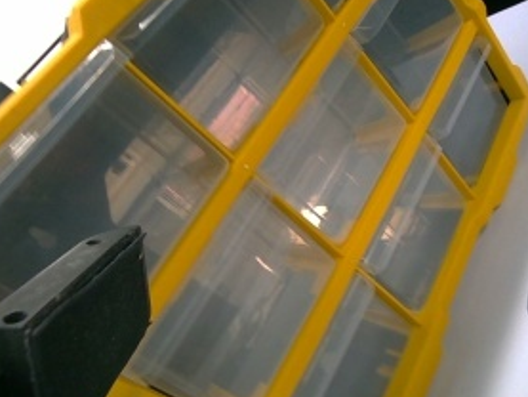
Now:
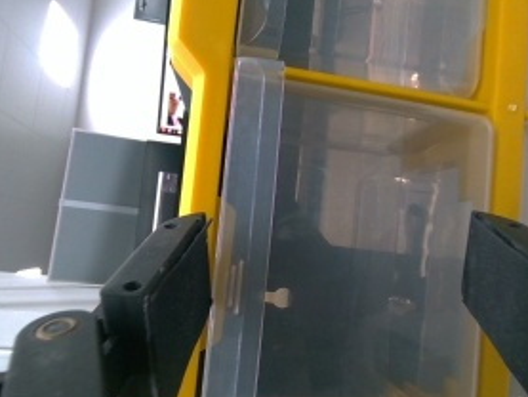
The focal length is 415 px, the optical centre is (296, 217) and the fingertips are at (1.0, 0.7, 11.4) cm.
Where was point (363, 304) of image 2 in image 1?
[77, 188]
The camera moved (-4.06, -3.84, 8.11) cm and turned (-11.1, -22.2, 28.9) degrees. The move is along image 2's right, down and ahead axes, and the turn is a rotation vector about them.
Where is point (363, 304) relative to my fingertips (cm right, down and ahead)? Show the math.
Same point in image 1: (77, 188)
Lens distortion: small
Without the rotation = (77, 188) rotated by (11.1, 22.2, -28.9) degrees = (241, 178)
Shift in y = 178 - 304 = -126 px
Pixels from centre = 178 - 217 = -39 px
Depth = (focal length * move down - pixels from centre * move ahead) / shift = (415 * (-3.84) - (-39) * 8.11) / (-126) = (-1593.6 - (-316.29)) / (-126) = -1277.31 / (-126) = 10.1 cm
Right of the camera = (x - centre x) * depth / focal length = (363 - 296) * 10.1 / 415 = 1.6 cm
Down from the camera = (y - centre y) * depth / focal length = (304 - 217) * 10.1 / 415 = 2.1 cm
From the fingertips = (right, down, depth) - fingertips = (1.6, 2.1, 10.1) - (1.0, 0.7, 11.4) = (0.6, 1.4, -1.3) cm
Between the fingers? yes
